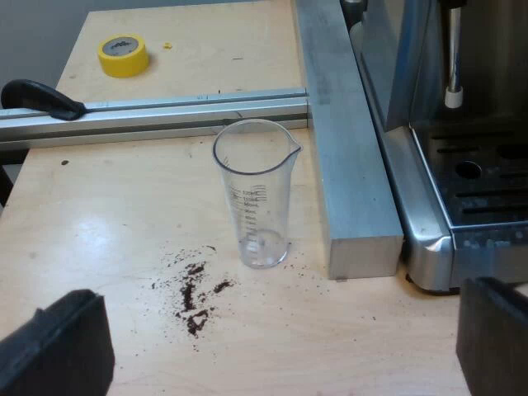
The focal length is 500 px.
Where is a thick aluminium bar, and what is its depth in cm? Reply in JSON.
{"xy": [351, 164], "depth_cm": 39.5}
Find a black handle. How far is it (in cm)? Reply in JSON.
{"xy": [41, 100], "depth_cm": 48.7}
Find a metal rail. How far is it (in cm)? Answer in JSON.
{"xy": [164, 110], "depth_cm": 48.5}
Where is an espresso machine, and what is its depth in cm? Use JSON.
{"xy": [429, 164], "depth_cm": 38.2}
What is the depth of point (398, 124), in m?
0.415
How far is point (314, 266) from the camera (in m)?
0.394
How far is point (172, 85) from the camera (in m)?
0.565
